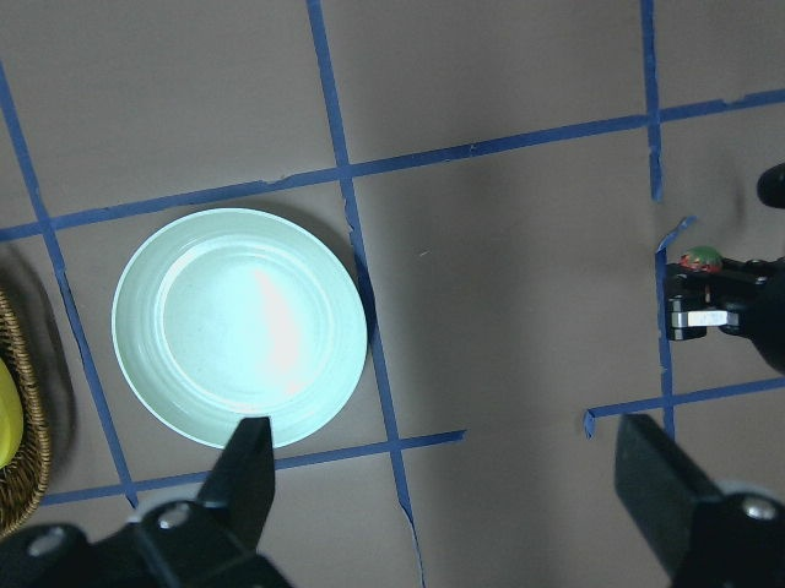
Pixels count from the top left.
Approach-axis distance from fingertips to the pale mint plate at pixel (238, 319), please. (in cm) A rough figure will do. -> 30
Which side of the fingers is the pale mint plate on, and how far over? (in cm) A rough figure will do. -> 15 to the left
